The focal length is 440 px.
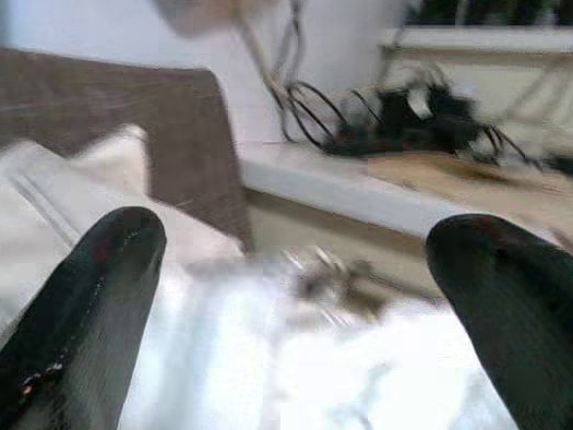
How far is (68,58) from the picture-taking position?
1.067 feet

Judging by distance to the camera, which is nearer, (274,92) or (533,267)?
(533,267)

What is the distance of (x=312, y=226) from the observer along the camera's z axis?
46.2 centimetres

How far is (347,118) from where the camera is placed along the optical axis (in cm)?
78.4

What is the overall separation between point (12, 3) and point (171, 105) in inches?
5.93

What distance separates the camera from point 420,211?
406mm

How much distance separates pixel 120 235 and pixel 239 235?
0.38 meters

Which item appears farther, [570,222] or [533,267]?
[570,222]

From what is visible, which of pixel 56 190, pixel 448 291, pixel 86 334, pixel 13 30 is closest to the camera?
pixel 86 334

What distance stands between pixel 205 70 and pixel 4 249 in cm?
28.2

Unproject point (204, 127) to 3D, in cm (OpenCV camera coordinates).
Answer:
(-8.0, -8.5, 42.4)

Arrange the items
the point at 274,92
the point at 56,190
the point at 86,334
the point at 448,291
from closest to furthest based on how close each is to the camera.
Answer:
the point at 86,334, the point at 448,291, the point at 56,190, the point at 274,92

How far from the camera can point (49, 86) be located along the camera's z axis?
0.31 metres

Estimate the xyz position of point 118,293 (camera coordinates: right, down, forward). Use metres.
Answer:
(-0.028, 0.013, 0.074)

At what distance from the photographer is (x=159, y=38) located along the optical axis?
45.5 centimetres

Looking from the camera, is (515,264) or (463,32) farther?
(463,32)

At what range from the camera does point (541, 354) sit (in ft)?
0.24

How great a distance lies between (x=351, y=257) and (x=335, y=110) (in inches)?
15.69

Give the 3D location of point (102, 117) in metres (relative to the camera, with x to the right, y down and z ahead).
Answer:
(-0.146, -0.077, 0.341)

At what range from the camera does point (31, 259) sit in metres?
0.23

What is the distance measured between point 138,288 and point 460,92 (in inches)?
35.00

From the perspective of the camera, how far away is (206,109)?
430 millimetres

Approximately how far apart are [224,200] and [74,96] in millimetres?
168
